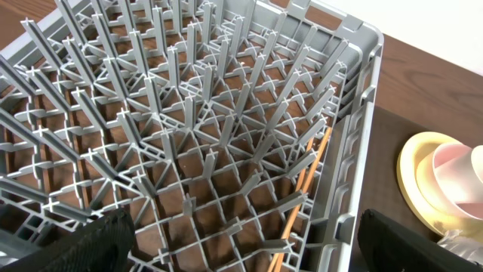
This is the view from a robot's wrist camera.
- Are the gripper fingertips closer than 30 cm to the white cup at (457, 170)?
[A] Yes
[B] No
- B
